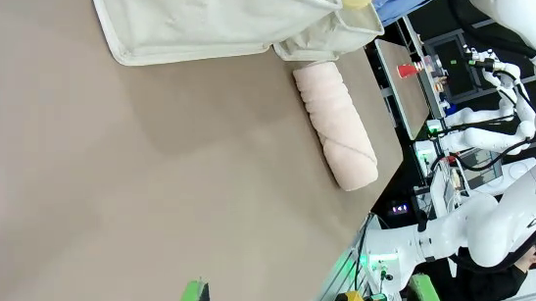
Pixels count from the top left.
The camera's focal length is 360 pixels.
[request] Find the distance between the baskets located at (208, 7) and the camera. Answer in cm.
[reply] 25.1 cm
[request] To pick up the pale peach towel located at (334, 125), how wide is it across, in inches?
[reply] 2.9 in
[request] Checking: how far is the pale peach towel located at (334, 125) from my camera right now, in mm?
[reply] 548 mm
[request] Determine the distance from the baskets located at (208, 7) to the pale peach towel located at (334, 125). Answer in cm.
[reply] 32.4 cm
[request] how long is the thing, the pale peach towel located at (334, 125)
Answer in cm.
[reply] 21.1 cm
